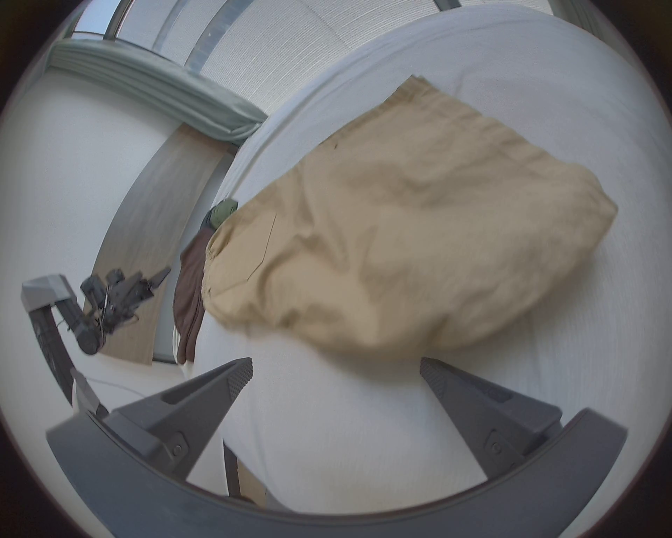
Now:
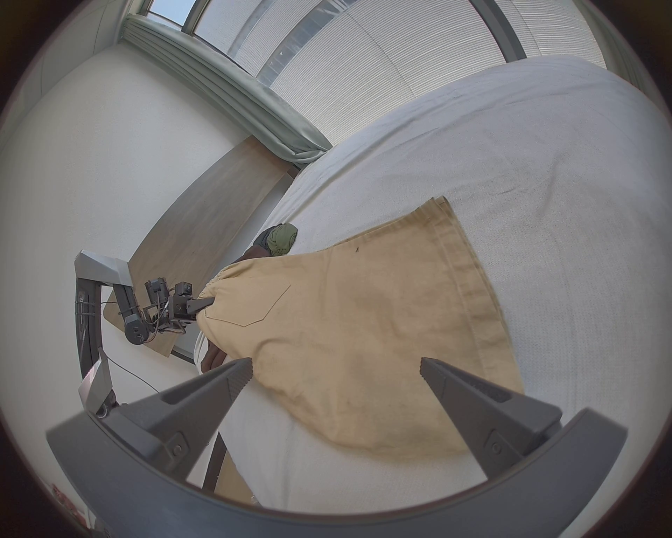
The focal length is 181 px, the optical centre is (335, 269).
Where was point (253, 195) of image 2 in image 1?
[195, 182]
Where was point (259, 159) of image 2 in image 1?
[196, 145]
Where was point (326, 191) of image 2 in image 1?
[260, 158]
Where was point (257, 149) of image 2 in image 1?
[191, 135]
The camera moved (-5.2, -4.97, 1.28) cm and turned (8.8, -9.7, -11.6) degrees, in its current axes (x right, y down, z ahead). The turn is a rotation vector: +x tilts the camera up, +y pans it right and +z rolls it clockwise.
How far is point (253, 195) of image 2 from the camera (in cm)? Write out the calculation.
In image 1: (195, 182)
Lens distortion: too large to triangulate
Estimated depth: about 104.4 cm
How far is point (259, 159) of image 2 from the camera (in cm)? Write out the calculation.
In image 1: (196, 145)
Lens distortion: too large to triangulate
Estimated depth: about 109.7 cm
